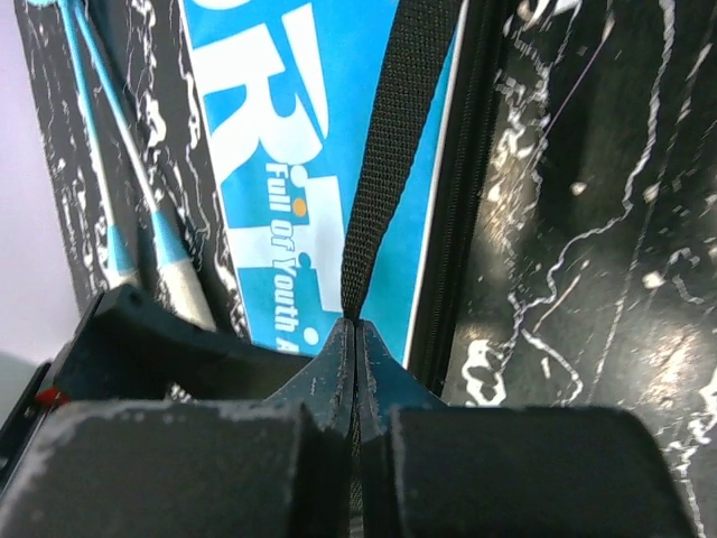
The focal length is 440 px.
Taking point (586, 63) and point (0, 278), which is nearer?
point (586, 63)

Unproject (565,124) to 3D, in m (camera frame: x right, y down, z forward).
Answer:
(0.085, -0.063, 0.183)

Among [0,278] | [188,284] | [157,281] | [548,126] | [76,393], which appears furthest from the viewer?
[0,278]

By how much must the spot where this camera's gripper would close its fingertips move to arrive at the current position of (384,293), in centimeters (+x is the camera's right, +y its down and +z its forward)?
(1.4, -0.8, 10.0)

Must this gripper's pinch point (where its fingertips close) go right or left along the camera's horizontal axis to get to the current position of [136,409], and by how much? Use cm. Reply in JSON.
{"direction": "left", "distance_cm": 1.6}

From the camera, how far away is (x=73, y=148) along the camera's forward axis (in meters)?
0.454

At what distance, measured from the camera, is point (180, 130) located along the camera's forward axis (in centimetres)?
33.8

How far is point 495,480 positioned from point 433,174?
0.192 metres

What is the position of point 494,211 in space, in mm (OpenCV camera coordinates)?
(64, -30, 212)

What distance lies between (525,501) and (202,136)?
1.129 ft

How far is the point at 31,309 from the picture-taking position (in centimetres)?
56.1

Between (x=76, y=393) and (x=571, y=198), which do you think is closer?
(x=76, y=393)

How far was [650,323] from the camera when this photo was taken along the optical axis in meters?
0.185

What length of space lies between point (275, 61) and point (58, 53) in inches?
12.02

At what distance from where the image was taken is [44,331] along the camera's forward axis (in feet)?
1.903

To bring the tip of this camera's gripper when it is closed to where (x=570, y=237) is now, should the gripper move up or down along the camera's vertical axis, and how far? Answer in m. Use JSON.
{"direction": "up", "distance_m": 0.036}

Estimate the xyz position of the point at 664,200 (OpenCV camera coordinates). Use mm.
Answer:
(118, -29, 170)

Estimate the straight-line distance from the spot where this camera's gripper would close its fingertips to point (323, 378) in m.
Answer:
0.056

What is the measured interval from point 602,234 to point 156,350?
0.663ft

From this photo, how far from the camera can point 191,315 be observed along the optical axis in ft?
1.194

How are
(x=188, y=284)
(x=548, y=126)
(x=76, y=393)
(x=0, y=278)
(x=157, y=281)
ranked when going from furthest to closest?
(x=0, y=278)
(x=157, y=281)
(x=188, y=284)
(x=548, y=126)
(x=76, y=393)

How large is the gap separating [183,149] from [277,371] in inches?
8.62

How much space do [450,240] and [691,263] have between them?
3.96 inches

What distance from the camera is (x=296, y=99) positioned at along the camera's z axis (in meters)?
0.250

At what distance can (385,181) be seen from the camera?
0.148 m

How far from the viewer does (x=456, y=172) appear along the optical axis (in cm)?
21.0

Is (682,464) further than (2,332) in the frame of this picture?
No
